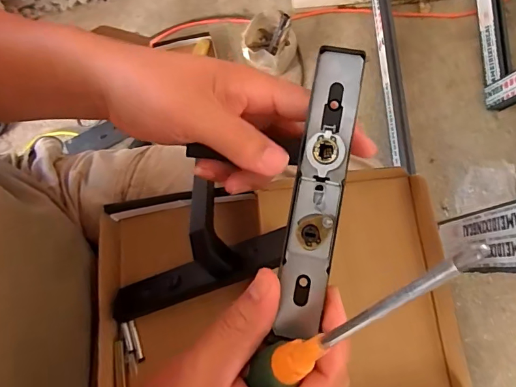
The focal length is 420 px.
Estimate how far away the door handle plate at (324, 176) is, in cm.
25.5
